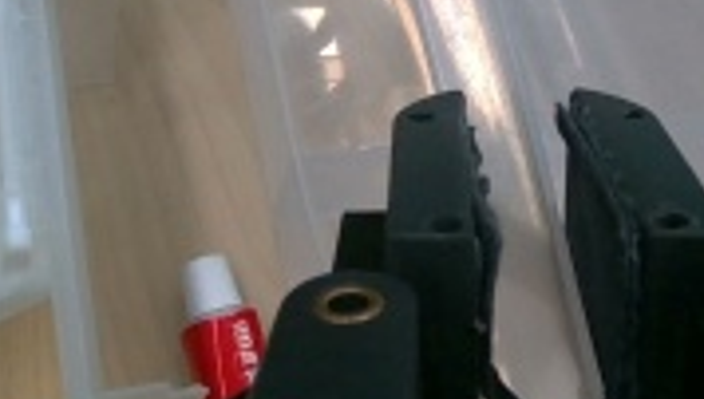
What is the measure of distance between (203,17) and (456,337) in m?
0.243

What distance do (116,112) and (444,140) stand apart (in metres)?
0.202

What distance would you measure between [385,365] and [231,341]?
0.176 metres

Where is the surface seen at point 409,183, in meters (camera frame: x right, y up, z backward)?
(0.006, 0.002, -0.089)

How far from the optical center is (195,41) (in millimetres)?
299

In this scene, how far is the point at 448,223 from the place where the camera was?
8.2cm

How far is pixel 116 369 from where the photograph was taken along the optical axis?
0.250 metres

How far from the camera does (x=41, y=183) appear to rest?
6.43 inches

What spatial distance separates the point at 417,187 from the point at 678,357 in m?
0.030

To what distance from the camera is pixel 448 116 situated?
0.358ft

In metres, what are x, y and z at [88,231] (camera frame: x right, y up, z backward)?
(-0.076, -0.008, -0.264)

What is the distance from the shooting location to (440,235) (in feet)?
0.262

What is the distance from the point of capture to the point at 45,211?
163 mm

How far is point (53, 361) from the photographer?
24.8 cm

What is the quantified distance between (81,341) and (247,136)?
5.74 inches

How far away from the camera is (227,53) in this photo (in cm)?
29.9

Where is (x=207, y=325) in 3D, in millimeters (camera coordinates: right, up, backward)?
(-37, -33, -238)
